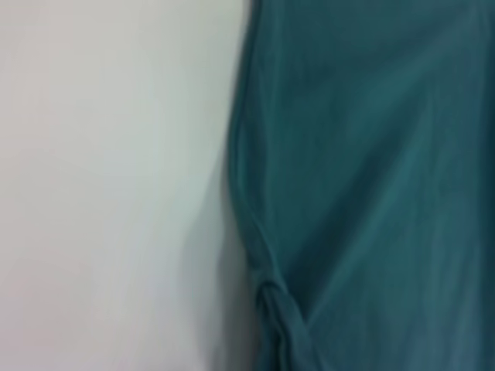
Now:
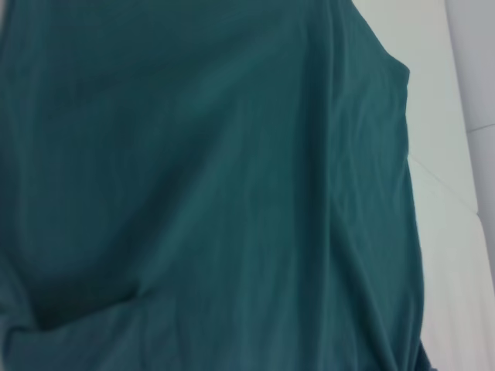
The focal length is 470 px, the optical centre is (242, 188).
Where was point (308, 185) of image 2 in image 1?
[488, 178]
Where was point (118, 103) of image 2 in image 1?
[329, 88]
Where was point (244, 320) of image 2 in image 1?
[428, 303]
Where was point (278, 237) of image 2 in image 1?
[459, 228]
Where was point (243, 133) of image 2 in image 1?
[429, 121]
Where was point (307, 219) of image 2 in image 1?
[487, 212]
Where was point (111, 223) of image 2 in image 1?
[324, 196]
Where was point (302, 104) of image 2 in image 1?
[483, 95]
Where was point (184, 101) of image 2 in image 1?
[380, 89]
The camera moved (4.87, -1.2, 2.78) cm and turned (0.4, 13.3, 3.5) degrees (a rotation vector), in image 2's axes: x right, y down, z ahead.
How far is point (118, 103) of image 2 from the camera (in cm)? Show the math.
In image 1: (329, 88)
Lens distortion: small
Corrected for the turn = (329, 88) rotated by (-0.4, -13.3, -3.5) degrees = (213, 91)
Shift in x = 213 - 118 = 95 px
Pixels from centre = 213 - 242 = -29 px
Depth = (focal length * move right - pixels from centre * move ahead) / shift = (470 * 4.87 - (-29) * 2.78) / 95 = (2288.9 - (-80.62)) / 95 = 2369.52 / 95 = 24.9 cm
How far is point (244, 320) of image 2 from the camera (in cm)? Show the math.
In image 1: (428, 303)
Lens distortion: small
Corrected for the turn = (428, 303) rotated by (-0.4, -13.3, -3.5) degrees = (317, 292)
Shift in x = 317 - 244 = 73 px
Pixels from centre = 317 - 242 = 75 px
Depth = (focal length * move right - pixels from centre * move ahead) / shift = (470 * 4.87 - 75 * 2.78) / 73 = (2288.9 - 208.5) / 73 = 2080.4 / 73 = 28.5 cm
